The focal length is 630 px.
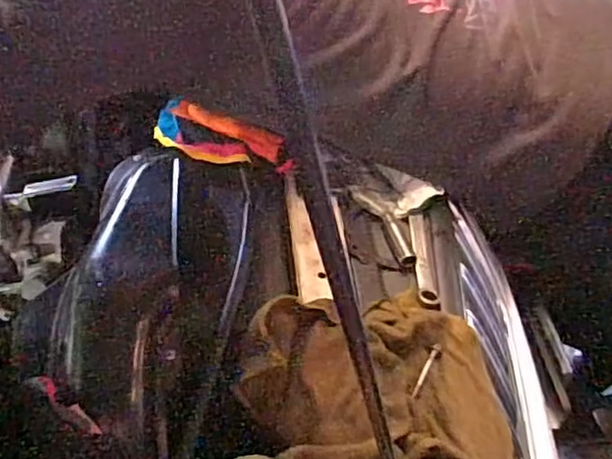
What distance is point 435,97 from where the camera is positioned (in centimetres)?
62.5

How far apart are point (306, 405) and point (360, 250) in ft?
0.589

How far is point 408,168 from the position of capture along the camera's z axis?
0.672m

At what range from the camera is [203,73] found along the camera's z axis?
2.028ft

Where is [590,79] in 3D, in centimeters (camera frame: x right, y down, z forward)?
(29.6, -15.6, 66.3)

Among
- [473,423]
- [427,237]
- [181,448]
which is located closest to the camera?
[181,448]

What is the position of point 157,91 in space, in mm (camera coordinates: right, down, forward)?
(-148, -138, 620)

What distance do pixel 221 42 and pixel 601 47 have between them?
0.388 m

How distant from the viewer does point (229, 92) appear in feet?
2.090

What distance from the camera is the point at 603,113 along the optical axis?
0.664 metres

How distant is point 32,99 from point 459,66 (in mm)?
393

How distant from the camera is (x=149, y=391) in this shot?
469 mm

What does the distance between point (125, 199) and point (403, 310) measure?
273 mm

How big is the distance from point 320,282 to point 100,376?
8.27 inches

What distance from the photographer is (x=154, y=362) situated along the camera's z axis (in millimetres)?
483

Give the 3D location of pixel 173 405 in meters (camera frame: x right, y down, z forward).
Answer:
(-0.100, 0.133, 0.469)

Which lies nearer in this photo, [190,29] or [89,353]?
[89,353]

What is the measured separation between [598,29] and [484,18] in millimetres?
144

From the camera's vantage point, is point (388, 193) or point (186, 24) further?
point (388, 193)

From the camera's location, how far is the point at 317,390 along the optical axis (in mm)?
489

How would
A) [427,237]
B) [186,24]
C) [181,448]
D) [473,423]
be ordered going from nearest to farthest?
[181,448] → [473,423] → [186,24] → [427,237]

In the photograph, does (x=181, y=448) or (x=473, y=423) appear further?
(x=473, y=423)

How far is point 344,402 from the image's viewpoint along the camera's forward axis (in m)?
0.484
